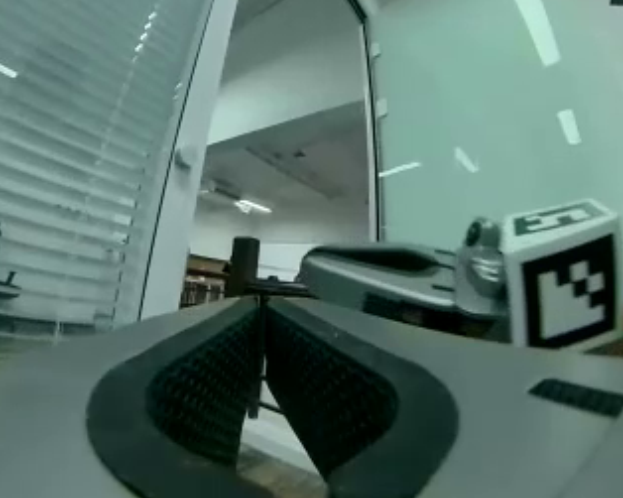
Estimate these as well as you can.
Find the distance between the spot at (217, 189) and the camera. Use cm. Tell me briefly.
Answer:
It's 462.8 cm away.
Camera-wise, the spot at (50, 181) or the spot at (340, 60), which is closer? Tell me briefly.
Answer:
That would be the spot at (50, 181).
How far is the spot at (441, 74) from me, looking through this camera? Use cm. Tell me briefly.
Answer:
100.8 cm, roughly.
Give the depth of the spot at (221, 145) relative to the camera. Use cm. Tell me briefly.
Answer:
I'd say 252.8 cm.
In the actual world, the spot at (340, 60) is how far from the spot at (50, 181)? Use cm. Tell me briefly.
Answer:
Roughly 215.6 cm in a straight line.
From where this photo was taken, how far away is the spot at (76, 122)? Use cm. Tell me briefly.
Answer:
Depth: 25.2 cm.
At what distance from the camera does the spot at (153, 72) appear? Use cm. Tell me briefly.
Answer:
31.9 cm, roughly.
